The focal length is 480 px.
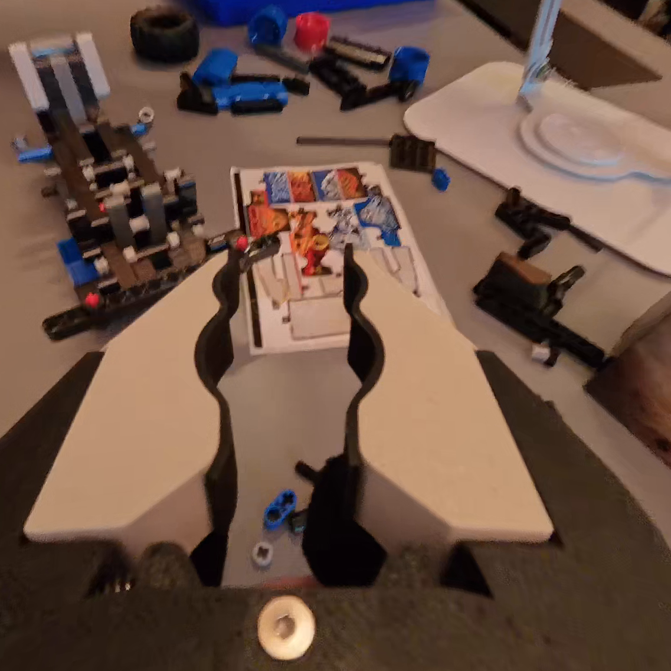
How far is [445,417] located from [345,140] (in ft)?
0.978

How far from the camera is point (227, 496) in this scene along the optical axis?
84 millimetres

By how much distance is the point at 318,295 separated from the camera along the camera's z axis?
25.7 cm

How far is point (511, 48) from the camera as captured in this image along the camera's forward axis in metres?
0.460

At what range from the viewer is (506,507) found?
0.070 m

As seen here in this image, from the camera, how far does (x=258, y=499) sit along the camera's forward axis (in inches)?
7.69

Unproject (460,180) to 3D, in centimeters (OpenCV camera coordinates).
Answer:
(8.5, -10.9, 33.3)

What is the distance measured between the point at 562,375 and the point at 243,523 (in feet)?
0.561

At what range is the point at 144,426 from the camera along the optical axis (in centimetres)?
7.5

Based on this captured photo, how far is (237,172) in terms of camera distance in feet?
1.001

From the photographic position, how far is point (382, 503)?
0.074 m

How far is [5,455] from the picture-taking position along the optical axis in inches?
2.71

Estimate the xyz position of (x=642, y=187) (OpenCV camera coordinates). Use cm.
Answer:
(21.3, -10.6, 34.9)

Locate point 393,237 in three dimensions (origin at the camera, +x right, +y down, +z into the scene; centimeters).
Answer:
(3.4, -6.1, 29.2)
